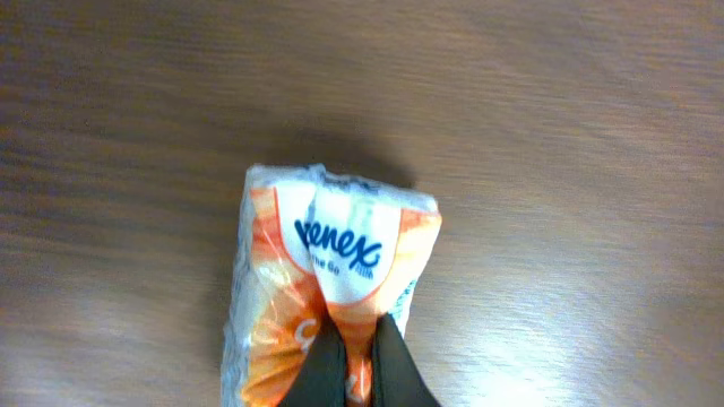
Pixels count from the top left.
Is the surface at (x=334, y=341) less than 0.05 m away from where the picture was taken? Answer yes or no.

no

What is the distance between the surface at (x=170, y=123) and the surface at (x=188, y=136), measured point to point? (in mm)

6 mm

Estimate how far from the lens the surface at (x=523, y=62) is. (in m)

0.105 m

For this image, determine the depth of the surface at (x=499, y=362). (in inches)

4.6 in

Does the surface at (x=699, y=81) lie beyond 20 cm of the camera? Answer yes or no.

no

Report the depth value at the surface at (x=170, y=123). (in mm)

103 mm

